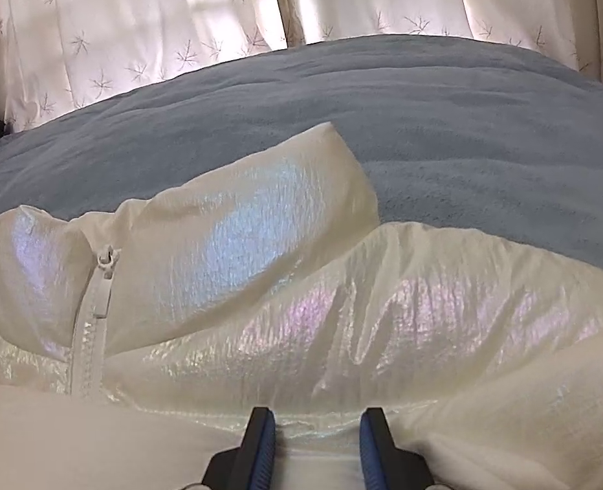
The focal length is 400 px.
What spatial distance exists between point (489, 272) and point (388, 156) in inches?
6.90

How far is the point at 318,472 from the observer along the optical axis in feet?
0.34

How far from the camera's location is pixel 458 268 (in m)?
0.14

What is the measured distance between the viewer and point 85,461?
0.359 ft

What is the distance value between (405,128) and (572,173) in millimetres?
147

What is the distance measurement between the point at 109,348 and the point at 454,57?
673mm

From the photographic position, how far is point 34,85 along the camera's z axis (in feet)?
3.17

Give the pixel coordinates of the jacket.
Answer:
(383, 337)

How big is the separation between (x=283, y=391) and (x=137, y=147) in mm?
396

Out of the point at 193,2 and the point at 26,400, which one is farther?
the point at 193,2

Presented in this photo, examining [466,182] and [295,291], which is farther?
[466,182]

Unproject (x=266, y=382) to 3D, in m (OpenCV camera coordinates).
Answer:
(-0.012, 0.046, 0.129)

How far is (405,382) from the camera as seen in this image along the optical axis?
122mm

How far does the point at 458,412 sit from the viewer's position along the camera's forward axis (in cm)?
10.8

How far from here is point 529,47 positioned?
2.569 ft

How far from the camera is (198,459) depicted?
0.362 feet

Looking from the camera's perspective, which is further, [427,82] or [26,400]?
[427,82]

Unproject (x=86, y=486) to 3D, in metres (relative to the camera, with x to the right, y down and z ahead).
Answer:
(-0.073, 0.075, 0.101)
